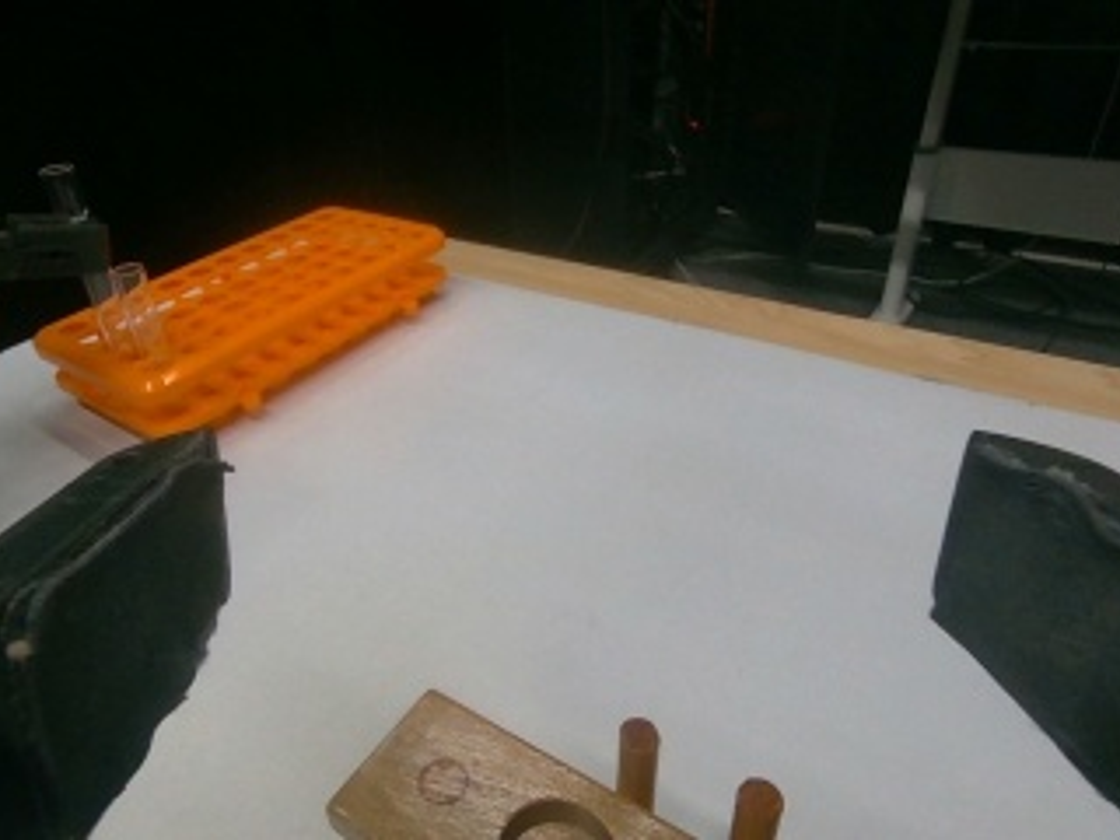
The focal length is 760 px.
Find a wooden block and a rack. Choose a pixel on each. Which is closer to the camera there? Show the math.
Wooden block: pixel (453, 785), depth: about 15.7 cm
Rack: pixel (260, 292), depth: about 47.0 cm
Depths: 15.7 < 47.0
Closer to the camera: wooden block
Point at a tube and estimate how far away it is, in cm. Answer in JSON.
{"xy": [131, 302], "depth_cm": 39.3}
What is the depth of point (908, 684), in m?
0.26
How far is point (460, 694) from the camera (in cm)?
27.5
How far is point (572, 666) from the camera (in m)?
0.28
